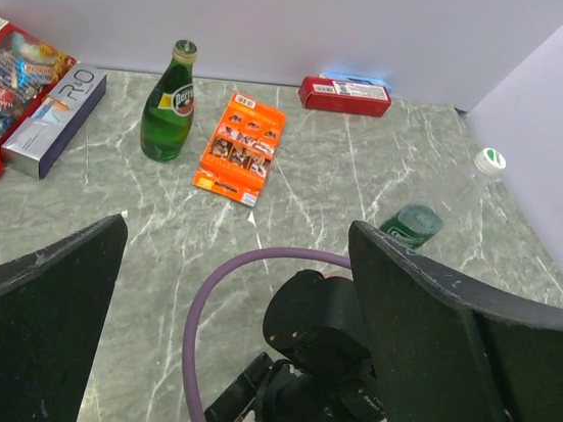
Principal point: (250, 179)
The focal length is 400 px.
Q: Suppose the fingertips of the gripper sit at the origin. Along the camera axes, x right, y down, z forward, where is the dark green bottle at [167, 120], in centimetres?
A: -10.3, -9.5, 37.0
